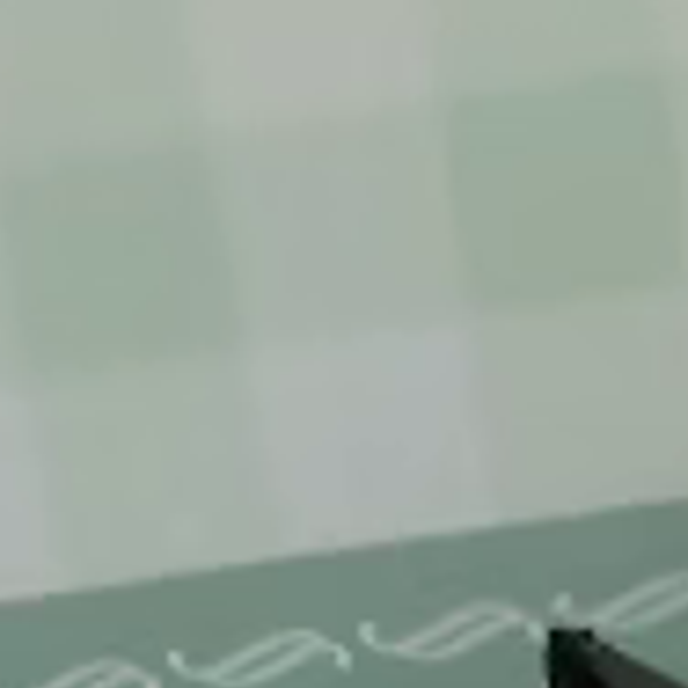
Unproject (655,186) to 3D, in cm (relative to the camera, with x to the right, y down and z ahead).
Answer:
(5.4, -2.7, 31.0)

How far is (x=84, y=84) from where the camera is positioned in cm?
30.4

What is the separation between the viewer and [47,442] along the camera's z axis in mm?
311

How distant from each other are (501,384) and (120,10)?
9.3 centimetres

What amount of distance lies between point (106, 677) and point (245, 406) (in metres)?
0.056

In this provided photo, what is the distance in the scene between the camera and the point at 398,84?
306 mm

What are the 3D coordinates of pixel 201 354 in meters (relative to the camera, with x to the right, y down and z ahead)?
(-0.025, 0.002, 0.311)

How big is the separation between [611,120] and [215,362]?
80 mm

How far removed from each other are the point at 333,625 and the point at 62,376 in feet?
0.218

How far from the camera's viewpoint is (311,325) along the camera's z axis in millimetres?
311

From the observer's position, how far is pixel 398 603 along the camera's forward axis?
0.318 meters

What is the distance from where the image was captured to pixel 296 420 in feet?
1.026

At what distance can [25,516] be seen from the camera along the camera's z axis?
1.026 feet

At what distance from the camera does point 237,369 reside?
0.311 metres

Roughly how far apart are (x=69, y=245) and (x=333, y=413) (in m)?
0.055

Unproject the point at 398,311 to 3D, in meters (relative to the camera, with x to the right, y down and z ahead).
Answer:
(0.010, -0.006, 0.311)

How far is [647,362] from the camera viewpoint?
31.4 centimetres

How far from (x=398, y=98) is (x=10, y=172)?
6.8 cm
